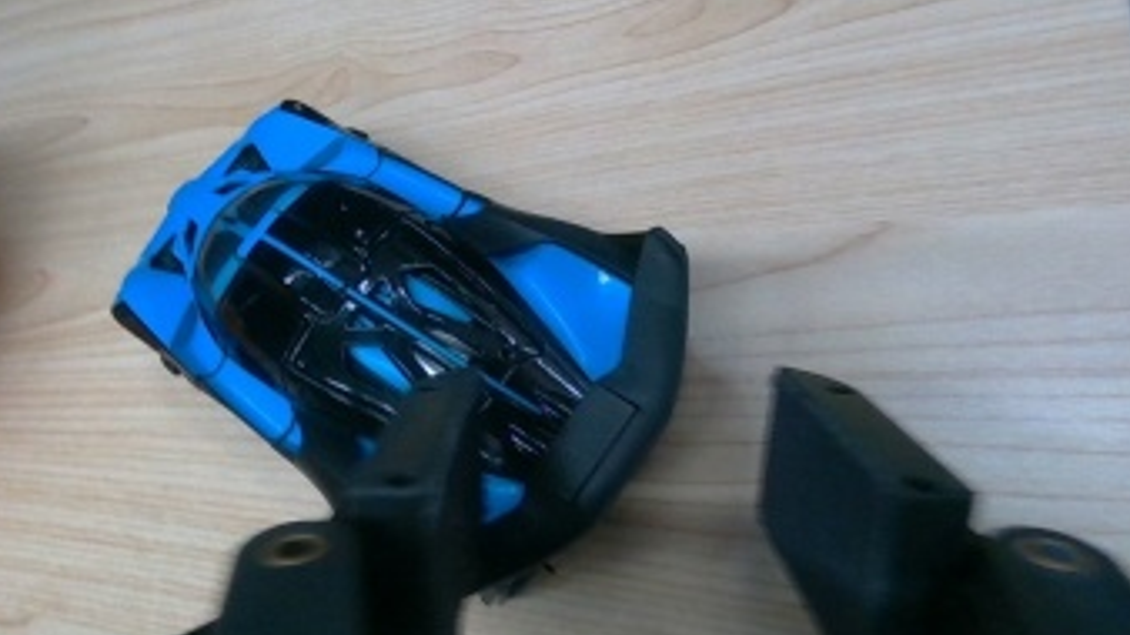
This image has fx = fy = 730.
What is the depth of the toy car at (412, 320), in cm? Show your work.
Physical span ≈ 5.5 cm
Edges: (318, 484), (484, 197)
Span in pixels = √((484 - 318)² + (484 - 197)²) = 332 px
Depth = focal length × physical span / span in pixels = 730 × 5.5 / 332 = 12.1 cm
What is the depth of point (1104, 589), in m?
0.063
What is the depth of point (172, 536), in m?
0.165
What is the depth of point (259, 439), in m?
0.167
